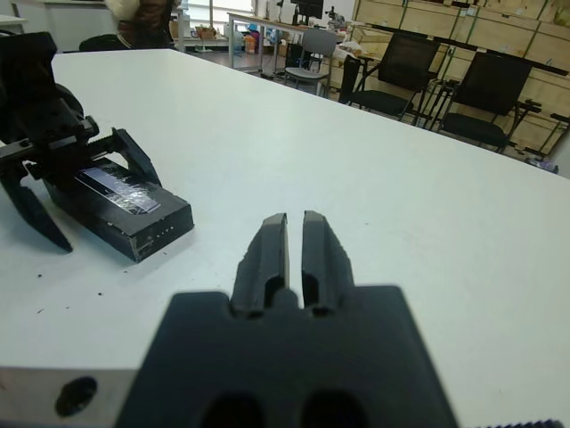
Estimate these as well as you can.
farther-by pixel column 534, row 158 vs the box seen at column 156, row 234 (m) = 2.01
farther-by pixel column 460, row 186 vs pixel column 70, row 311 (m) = 0.23
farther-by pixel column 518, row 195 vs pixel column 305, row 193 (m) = 0.10
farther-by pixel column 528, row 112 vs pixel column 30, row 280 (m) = 1.97
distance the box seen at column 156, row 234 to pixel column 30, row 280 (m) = 0.08
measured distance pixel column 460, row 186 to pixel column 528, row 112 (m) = 2.59
